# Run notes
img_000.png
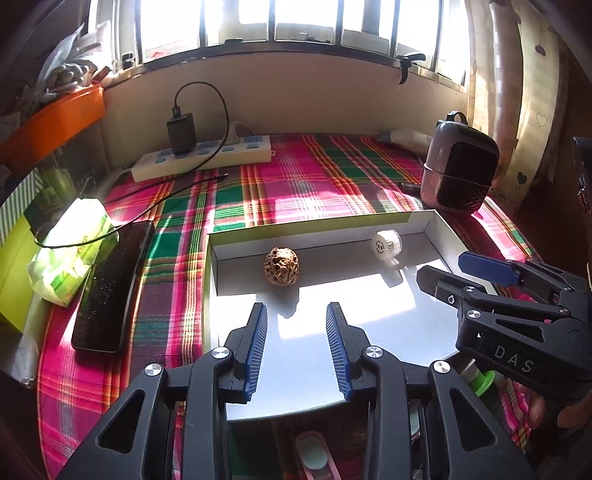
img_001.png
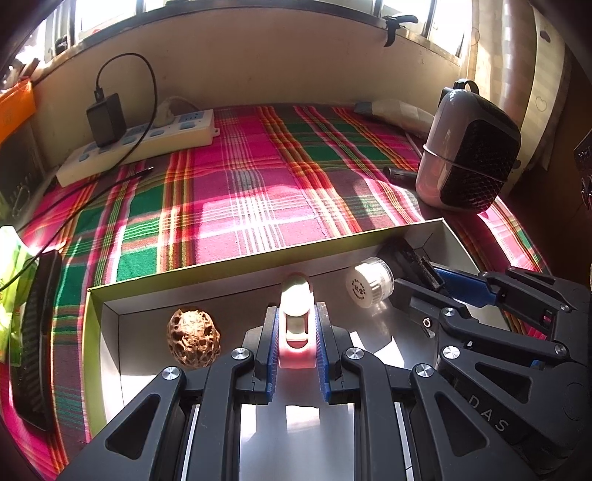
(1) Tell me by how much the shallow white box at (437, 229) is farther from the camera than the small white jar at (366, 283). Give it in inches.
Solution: about 1.2 inches
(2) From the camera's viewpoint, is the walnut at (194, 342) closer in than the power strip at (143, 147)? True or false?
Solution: true
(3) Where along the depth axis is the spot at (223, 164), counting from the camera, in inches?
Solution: about 8.6 inches
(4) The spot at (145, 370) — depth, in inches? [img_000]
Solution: about 2.4 inches
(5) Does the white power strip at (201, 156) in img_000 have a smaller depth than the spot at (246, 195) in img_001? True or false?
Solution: false
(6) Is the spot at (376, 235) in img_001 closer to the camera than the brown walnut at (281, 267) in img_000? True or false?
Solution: true
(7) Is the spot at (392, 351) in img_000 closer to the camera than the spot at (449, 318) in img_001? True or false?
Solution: false
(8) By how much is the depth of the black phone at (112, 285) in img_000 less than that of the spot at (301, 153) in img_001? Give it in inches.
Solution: 3.1 inches
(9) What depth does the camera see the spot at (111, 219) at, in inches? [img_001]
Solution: about 6.4 inches
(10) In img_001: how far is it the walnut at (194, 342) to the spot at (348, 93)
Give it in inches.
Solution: about 18.4 inches
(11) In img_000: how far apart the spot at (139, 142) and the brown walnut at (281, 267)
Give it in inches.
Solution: about 18.2 inches
